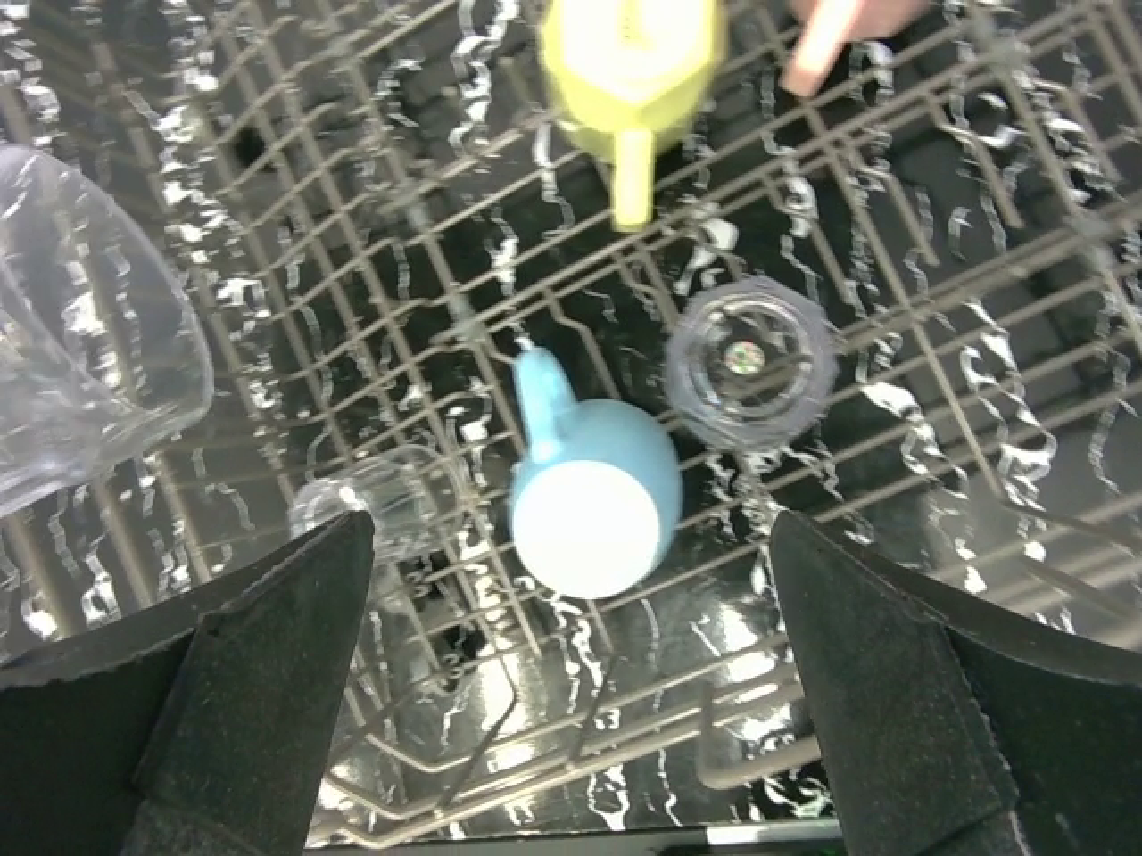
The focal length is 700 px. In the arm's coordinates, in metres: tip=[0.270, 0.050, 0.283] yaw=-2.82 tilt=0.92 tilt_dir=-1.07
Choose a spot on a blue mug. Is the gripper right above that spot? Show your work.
Blue mug: pixel (596, 489)
Going straight down, the gripper lands at: (647, 493)
Error right in the image ≈ -0.019 m
Error up in the image ≈ 0.001 m
Image right, in the arm's axes = (cos(yaw), sin(yaw)) = (cos(-2.82), sin(-2.82)) = (-0.949, -0.316)
Image up, in the arm's axes = (-sin(yaw), cos(yaw)) = (0.316, -0.949)
Move = error right × image right + error up × image up = -0.019 × (-0.949, -0.316) + 0.001 × (0.316, -0.949) = (0.018, 0.005) m
Target = tip + move = (0.270, 0.050) + (0.018, 0.005) = (0.288, 0.055) m
Distance to move = √(0.018² + 0.005²) = 0.019 m
Lined up (within 0.02 m)? 0.019 < 0.02, so yes
